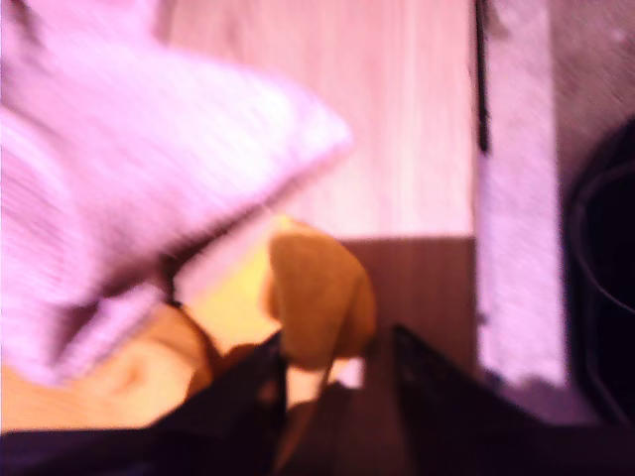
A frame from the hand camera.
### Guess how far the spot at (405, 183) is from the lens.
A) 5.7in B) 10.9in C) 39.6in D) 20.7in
A

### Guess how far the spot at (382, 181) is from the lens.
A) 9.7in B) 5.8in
B

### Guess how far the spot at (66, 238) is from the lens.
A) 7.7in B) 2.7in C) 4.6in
C

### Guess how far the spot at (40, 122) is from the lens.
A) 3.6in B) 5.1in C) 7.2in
B

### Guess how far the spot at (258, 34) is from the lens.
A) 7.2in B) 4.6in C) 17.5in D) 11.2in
A

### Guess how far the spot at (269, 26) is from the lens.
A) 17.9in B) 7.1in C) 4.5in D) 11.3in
B

